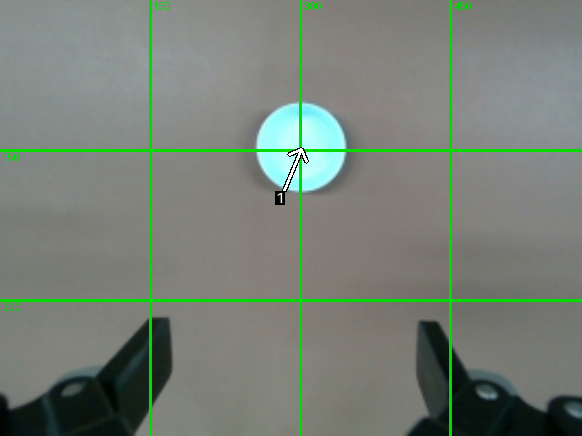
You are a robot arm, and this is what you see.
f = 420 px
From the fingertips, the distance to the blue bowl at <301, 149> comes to 44.1 centimeters.
